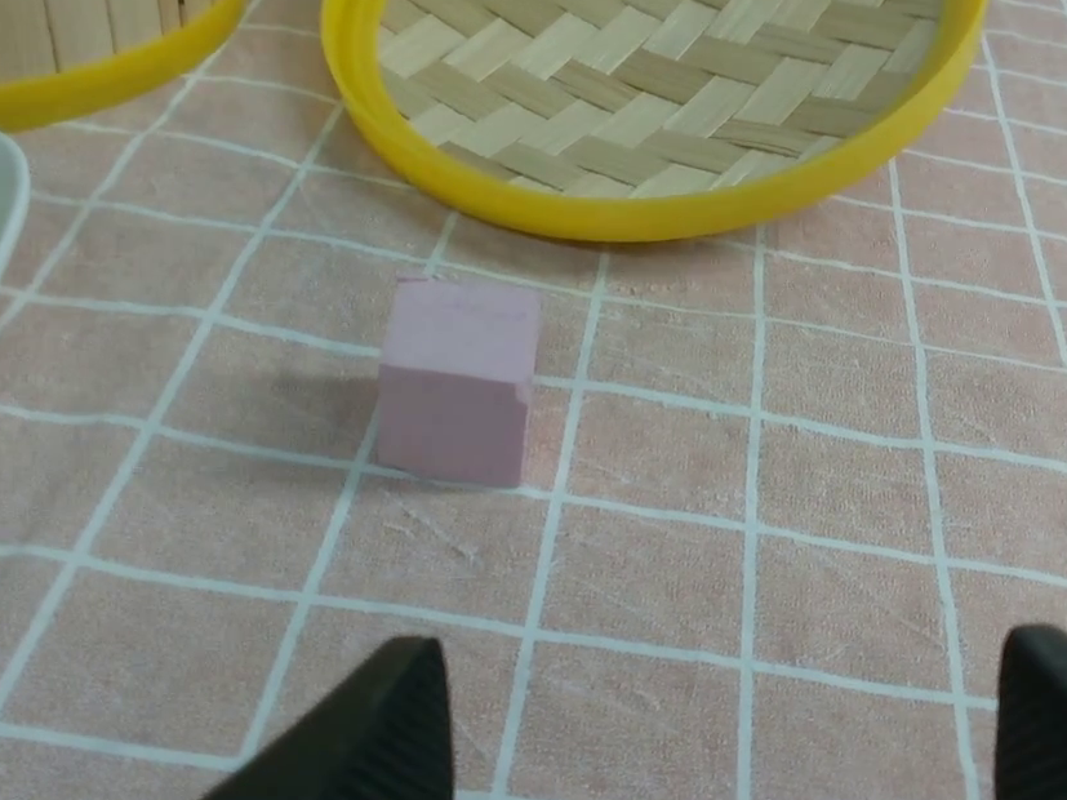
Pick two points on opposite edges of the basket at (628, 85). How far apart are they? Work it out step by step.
Physical span ≈ 20.0 cm
Edges: (338, 85), (959, 85)
Span in the image = 959 - 338 = 621 px
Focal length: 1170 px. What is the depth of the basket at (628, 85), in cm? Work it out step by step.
Distance from the camera = focal length * physical span / span in the image = 1170 * 20.0 / 621 = 37.7 cm
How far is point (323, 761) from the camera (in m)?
0.089
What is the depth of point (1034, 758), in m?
0.107
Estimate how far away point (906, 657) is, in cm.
26.9
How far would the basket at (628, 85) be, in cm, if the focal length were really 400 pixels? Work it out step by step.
Distance from the camera = focal length * physical span / span in the image = 400 * 20.0 / 621 = 12.9 cm
